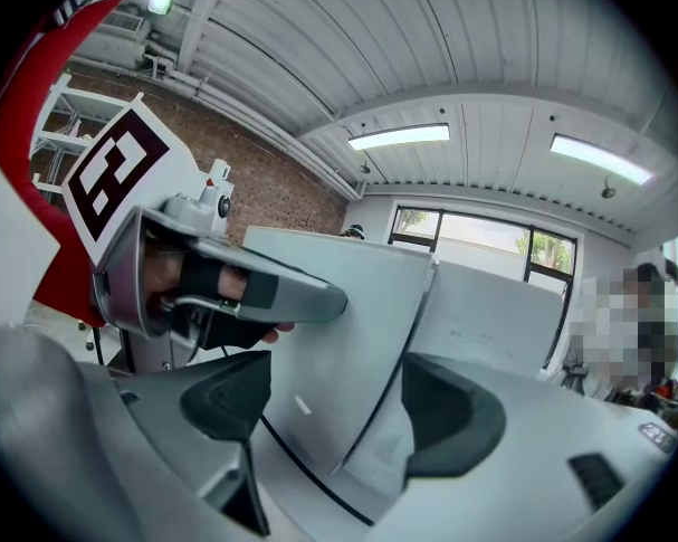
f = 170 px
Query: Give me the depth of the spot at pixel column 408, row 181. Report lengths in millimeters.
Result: 2915 millimeters, roughly.
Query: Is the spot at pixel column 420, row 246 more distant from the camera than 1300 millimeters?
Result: Yep
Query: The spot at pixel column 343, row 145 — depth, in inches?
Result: The depth is 94.2 inches.
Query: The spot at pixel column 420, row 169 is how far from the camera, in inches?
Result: I'd say 95.2 inches.
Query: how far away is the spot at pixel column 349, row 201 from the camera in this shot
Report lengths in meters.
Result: The depth is 3.832 meters.
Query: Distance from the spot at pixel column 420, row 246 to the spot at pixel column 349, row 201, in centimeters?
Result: Close to 193.5 centimeters.
